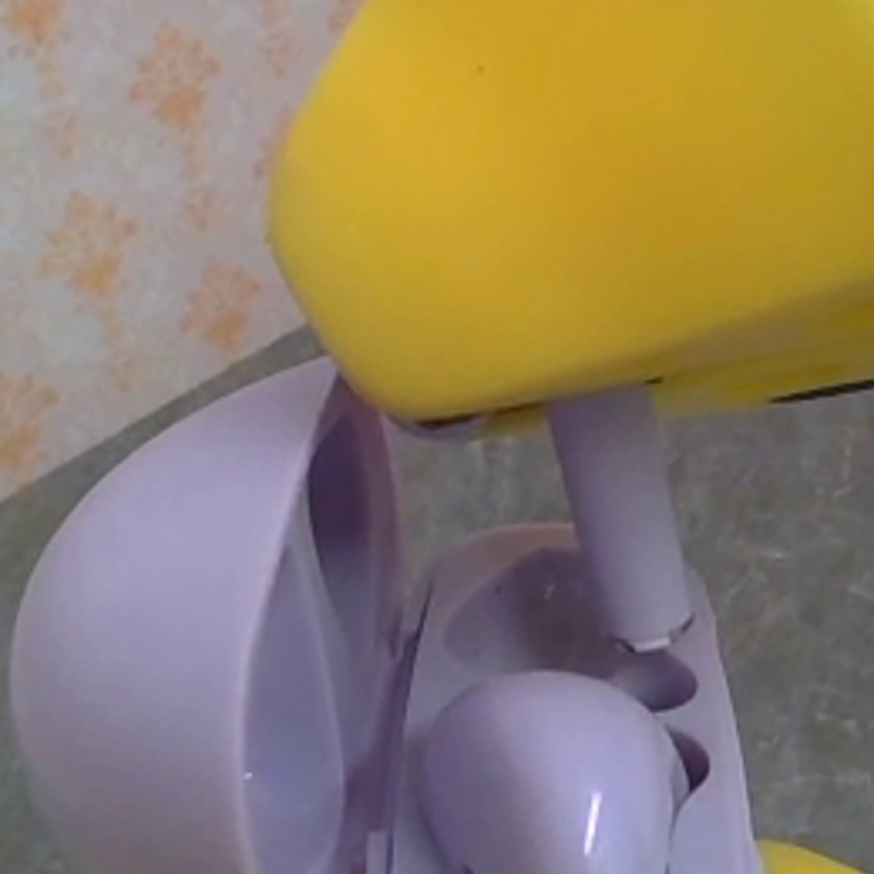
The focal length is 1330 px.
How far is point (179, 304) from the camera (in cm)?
69.7
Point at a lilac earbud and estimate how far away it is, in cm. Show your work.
Location: (549, 771)
Opposite edges: (421, 789), (666, 848)
Span in the image = √((666 - 421)² + (848 - 789)²) = 252 px
True span ≈ 1.4 cm
Depth = focal length · true span / span in the image = 1330 · 1.4 / 252 = 7.4 cm
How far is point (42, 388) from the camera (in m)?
0.635
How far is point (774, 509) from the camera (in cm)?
59.5
